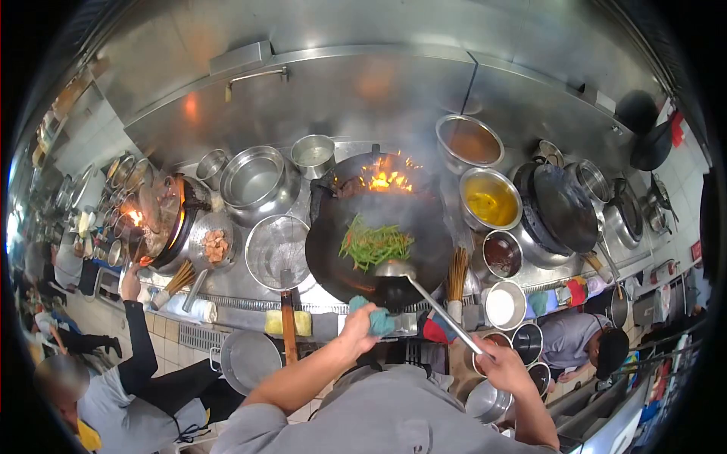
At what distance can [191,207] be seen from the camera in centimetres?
85.9

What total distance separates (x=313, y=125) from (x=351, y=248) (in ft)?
2.40

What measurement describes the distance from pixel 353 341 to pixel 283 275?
18.99 inches

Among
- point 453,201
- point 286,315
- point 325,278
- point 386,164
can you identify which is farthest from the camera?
point 453,201

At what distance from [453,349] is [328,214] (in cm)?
64.6

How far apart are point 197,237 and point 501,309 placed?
1.26 metres

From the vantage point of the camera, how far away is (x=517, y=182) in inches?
33.62

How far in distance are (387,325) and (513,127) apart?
127.0 centimetres

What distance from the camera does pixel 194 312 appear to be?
65.9 cm

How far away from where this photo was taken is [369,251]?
0.76 m

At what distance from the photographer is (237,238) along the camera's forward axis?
932mm

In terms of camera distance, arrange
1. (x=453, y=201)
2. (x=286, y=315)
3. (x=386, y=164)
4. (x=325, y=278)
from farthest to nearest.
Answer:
(x=453, y=201), (x=386, y=164), (x=286, y=315), (x=325, y=278)

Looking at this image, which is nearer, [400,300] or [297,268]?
[400,300]

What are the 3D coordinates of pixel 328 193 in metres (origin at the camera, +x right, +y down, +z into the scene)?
(-0.130, -0.124, 0.856)

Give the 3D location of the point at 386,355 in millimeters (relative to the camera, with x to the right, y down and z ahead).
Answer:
(140, 780, 1256)

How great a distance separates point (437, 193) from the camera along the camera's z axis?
827 mm

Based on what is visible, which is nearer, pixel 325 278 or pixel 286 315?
pixel 325 278

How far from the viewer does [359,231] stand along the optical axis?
0.79m

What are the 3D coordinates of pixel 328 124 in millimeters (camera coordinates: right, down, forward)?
(-178, -526, 1107)

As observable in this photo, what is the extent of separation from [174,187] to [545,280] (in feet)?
5.90

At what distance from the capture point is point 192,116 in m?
1.22

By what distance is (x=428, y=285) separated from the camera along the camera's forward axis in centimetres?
69.5

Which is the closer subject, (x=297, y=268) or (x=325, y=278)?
(x=325, y=278)
